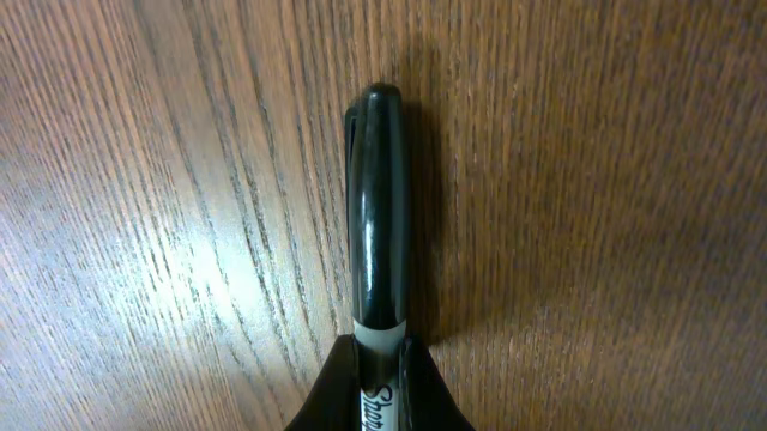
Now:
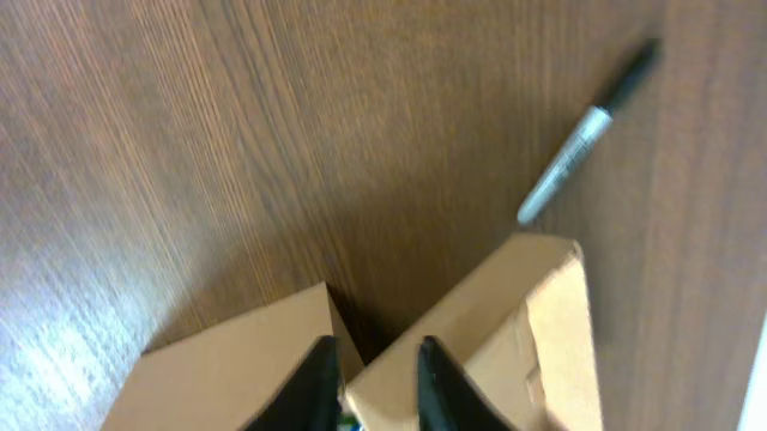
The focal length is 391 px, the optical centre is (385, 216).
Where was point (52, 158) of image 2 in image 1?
out of view
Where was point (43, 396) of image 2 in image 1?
out of view
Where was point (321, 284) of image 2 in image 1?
out of view
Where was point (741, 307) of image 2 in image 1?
out of view
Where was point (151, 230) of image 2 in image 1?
[60, 395]
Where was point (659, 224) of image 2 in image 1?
out of view
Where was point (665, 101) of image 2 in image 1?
out of view
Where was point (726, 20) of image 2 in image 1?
out of view
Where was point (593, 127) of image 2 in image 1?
out of view
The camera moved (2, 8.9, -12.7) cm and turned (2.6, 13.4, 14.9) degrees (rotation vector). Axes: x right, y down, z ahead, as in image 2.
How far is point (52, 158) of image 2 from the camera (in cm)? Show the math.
Match in image 1: out of view, so can't triangulate
Depth by eye ≈ 20.4 cm
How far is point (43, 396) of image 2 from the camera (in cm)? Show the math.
Match in image 1: out of view, so can't triangulate
Depth by eye ≈ 25.1 cm
